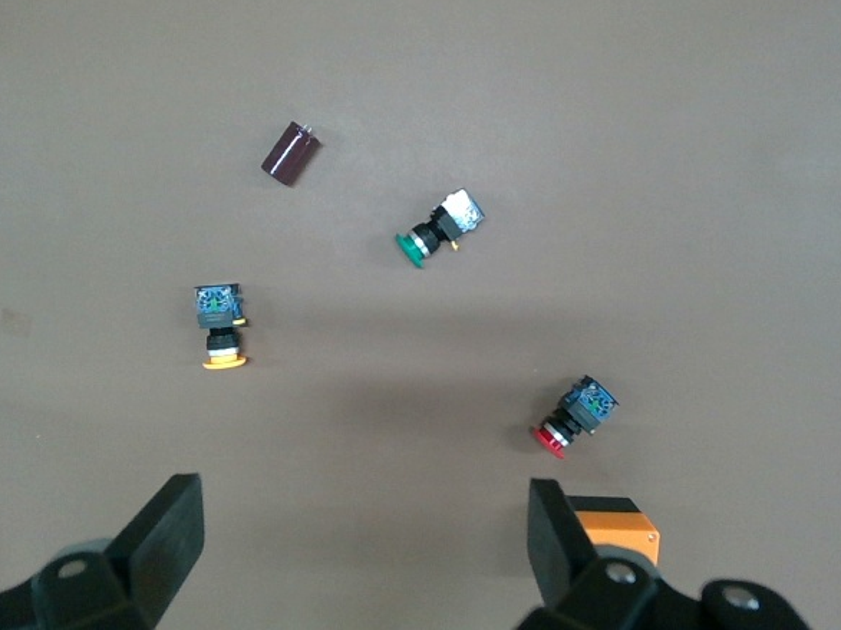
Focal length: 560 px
1. How far is the dark capacitor at (296, 145) beyond where the jaws currently end, along the gripper axis? Round it.
35 centimeters from the fingertips.
2. Is it a move to the right to line the TCP up with the dark capacitor at (296, 145)? (yes/no)
No
3. How far above or below the gripper's pointing line does the dark capacitor at (296, 145) sit in the in-hand camera? Round it.
The dark capacitor at (296, 145) is 15 centimeters up.
